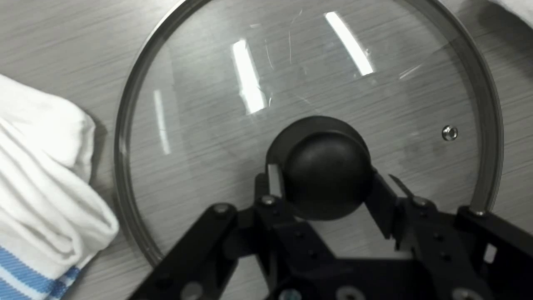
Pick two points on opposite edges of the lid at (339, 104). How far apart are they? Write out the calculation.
Physical size ≈ 24.7 cm
Edge pixels: (115, 141), (491, 79)
Apparent size = √((491 − 115)² + (141 − 79)²) = 381 px
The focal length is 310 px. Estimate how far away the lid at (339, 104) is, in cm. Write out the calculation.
Distance from the camera = focal length × physical size ÷ apparent size = 310 × 24.7 ÷ 381 = 20.1 cm
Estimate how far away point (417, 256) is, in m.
0.094
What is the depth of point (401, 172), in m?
0.209
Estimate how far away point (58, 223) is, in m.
0.169
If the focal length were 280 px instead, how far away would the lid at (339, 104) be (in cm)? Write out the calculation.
Distance from the camera = focal length × physical size ÷ apparent size = 280 × 24.7 ÷ 381 = 18.2 cm
